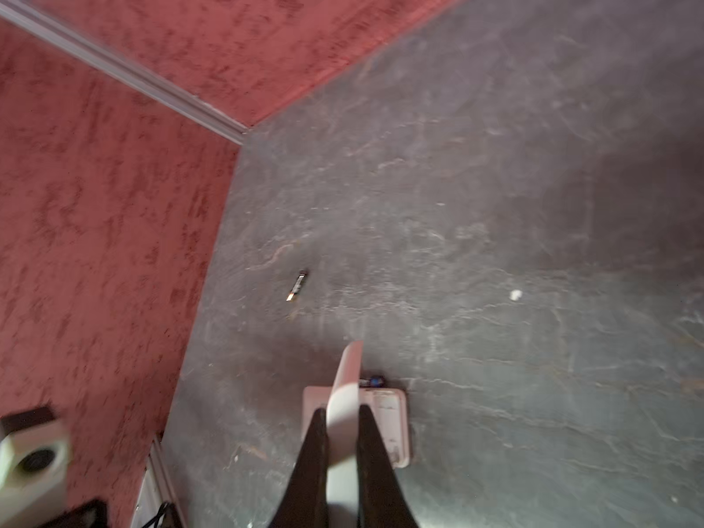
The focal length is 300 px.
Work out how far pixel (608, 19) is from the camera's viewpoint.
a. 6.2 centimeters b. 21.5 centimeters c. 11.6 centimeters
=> b
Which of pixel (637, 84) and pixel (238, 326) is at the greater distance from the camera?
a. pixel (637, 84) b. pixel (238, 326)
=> b
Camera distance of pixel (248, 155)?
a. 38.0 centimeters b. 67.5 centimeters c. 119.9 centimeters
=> b
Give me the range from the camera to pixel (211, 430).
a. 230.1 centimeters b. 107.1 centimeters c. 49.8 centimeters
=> c
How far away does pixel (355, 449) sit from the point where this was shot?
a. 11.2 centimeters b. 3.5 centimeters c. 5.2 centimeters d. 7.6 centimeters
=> d
